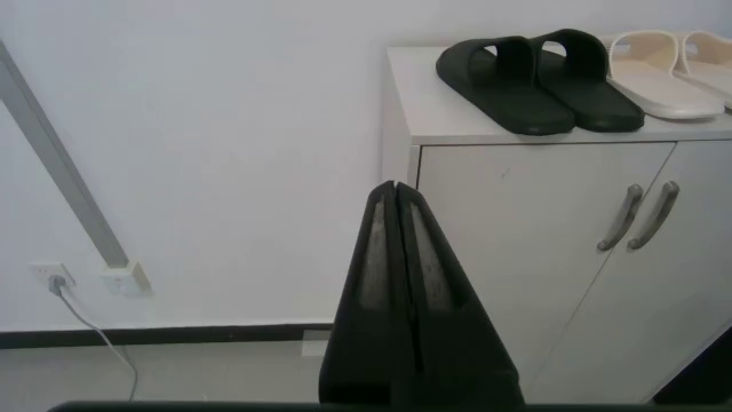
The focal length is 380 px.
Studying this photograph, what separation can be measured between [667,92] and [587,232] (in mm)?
137

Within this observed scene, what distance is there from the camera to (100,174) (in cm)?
56.1

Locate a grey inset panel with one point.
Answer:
[375, 266]

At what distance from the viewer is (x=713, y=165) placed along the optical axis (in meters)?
0.313

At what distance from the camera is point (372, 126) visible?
1.740ft

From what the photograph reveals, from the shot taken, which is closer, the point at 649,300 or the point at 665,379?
the point at 649,300

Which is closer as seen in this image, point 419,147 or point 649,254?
point 419,147

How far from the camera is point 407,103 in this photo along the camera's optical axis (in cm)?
31.9

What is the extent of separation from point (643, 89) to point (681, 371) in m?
0.474

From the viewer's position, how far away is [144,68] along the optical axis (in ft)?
1.541

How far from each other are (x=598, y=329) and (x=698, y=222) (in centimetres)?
17.7

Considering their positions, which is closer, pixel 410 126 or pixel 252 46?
pixel 410 126

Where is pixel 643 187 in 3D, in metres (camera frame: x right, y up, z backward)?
(0.248, 0.021, -0.323)

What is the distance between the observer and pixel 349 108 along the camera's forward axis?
0.513m

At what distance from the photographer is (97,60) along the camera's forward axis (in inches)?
18.16

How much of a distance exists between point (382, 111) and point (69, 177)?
0.469 meters

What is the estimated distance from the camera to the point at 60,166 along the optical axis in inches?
21.09

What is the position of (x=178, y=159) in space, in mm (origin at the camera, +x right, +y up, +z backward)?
(-269, 76, -551)
